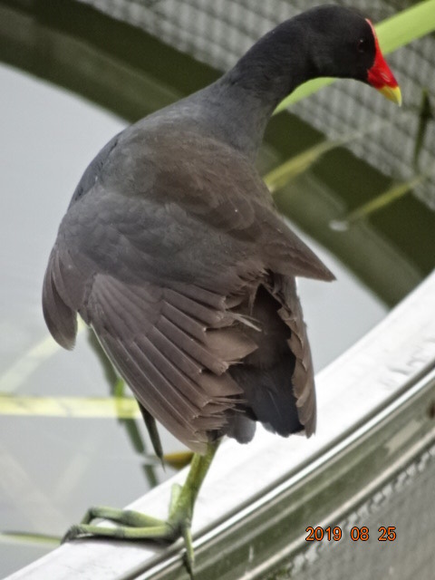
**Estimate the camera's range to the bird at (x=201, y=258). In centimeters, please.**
~81.8 cm.

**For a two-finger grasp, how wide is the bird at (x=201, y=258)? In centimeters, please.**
~13.0 cm.

